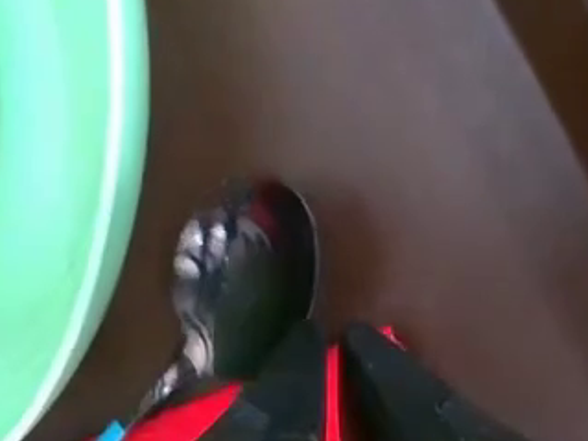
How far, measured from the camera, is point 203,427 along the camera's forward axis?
0.520 feet

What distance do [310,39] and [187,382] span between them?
0.097m

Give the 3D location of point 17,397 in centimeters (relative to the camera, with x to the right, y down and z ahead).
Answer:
(-8.9, 5.7, 18.6)

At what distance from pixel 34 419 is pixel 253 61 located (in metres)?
0.104

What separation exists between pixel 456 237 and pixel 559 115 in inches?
1.26

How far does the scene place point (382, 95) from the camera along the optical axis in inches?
5.44

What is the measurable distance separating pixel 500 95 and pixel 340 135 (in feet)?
0.119

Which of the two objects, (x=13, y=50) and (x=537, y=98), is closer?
(x=537, y=98)

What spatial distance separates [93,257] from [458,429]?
9.0cm

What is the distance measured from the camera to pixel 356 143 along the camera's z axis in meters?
0.142

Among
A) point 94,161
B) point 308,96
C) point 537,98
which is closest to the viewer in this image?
point 537,98

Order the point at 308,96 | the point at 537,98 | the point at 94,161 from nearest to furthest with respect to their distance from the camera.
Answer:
1. the point at 537,98
2. the point at 308,96
3. the point at 94,161

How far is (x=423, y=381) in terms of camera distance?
7.8cm

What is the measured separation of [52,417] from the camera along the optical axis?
7.50 inches

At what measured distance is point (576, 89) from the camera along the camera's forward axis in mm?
121

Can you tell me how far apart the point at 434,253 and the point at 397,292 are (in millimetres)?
12

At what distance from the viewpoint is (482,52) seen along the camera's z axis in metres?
0.128

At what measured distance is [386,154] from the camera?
0.139 m

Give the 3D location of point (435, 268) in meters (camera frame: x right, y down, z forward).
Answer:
(0.031, 0.011, 0.135)

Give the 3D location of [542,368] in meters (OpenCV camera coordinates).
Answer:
(0.052, 0.031, 0.127)

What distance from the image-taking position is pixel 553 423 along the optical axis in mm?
126

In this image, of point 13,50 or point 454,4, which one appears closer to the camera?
point 454,4

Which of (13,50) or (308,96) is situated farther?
(13,50)
